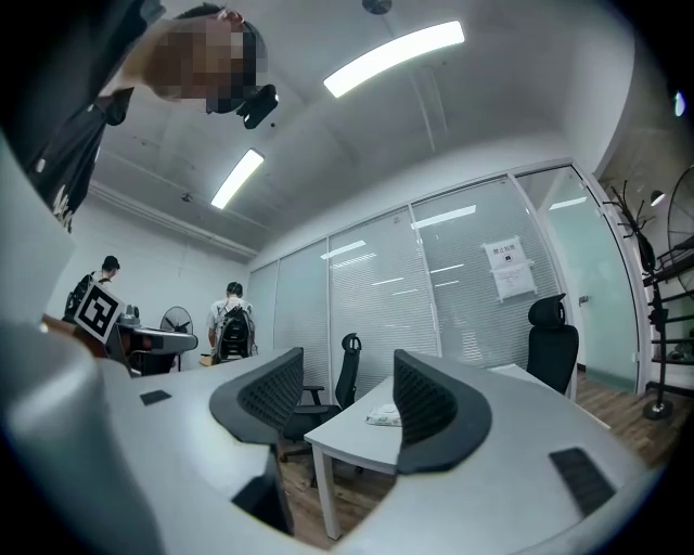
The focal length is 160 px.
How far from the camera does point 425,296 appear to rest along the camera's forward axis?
133.4 cm

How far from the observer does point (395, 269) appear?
5.104 ft

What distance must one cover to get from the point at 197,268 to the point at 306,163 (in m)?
2.92

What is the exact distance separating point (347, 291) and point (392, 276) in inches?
20.37

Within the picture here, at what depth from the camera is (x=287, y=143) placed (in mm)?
2057

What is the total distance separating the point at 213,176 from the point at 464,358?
4.39 m

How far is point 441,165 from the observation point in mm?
1530

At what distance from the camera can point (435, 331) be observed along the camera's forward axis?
120.8 centimetres

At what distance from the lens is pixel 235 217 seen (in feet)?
10.12

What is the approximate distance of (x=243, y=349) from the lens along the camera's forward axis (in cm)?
121.8

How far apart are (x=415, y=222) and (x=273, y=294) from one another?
2331 mm

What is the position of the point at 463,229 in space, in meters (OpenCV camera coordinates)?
(1.032, -0.394, 1.282)

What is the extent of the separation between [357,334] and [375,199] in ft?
5.13

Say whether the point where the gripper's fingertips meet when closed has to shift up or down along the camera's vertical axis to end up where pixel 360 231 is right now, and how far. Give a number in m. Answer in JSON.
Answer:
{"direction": "up", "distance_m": 0.550}

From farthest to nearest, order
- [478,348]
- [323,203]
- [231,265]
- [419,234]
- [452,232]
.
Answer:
[231,265] > [323,203] > [419,234] > [452,232] > [478,348]

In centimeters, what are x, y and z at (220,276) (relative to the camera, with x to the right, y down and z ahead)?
(-271.4, 8.1, 299.5)

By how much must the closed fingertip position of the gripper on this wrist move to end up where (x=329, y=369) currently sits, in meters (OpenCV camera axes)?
(-0.205, 0.998, 1.543)

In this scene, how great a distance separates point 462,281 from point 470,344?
1.648ft

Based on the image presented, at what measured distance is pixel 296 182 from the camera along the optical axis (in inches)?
107.44

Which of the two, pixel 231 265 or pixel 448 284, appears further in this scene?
pixel 231 265

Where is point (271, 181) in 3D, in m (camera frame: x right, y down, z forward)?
(-1.412, -1.686, 2.648)

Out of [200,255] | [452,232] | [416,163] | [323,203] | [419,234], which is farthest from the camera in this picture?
[200,255]

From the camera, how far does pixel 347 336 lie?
1365 mm

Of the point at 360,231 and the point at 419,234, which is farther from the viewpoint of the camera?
the point at 360,231

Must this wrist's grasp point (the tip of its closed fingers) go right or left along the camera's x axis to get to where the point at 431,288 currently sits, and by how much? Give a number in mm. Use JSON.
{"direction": "right", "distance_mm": 709}

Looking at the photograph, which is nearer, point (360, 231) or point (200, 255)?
point (360, 231)

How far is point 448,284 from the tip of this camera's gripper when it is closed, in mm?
1421
